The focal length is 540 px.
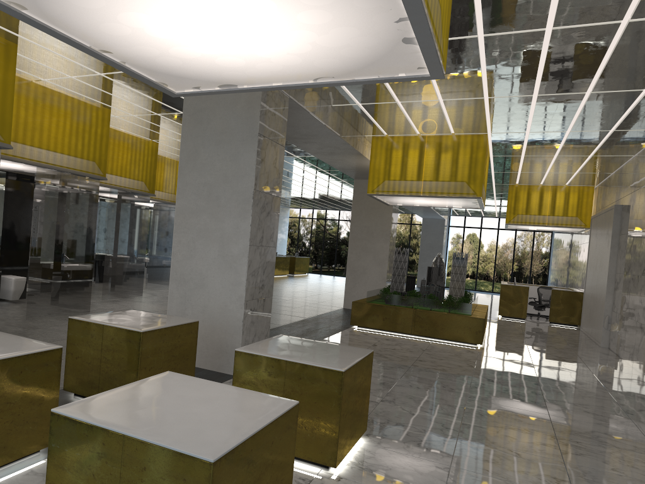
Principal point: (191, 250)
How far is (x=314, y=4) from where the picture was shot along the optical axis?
3.83 metres

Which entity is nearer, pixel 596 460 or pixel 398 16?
pixel 398 16

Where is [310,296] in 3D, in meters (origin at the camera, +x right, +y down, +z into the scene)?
(5.83, 2.27, 26.36)

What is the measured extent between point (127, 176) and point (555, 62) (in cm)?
1304

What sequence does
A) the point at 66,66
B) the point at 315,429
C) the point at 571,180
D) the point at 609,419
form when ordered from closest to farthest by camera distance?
the point at 315,429
the point at 609,419
the point at 66,66
the point at 571,180

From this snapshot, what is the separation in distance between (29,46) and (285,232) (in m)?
40.9

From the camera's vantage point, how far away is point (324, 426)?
19.0 ft

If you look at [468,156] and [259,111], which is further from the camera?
[468,156]

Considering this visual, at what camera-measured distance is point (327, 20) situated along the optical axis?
13.4 ft

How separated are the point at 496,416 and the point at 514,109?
731 cm

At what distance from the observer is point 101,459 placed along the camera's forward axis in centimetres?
351

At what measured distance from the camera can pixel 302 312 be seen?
19.6 m

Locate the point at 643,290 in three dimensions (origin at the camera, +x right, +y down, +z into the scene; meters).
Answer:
(11.43, 1.01, 13.61)

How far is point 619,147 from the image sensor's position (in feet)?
49.3

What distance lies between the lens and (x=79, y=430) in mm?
3602

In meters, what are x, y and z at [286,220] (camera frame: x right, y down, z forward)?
(8.80, -2.71, 49.75)

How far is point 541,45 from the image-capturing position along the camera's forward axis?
8500 millimetres

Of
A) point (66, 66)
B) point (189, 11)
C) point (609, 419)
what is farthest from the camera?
point (66, 66)

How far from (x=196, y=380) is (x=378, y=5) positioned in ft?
10.8

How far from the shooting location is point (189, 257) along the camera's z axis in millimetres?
10218

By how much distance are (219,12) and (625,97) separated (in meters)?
10.7

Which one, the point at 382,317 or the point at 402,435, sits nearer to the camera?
the point at 402,435

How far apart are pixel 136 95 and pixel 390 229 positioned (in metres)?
12.6
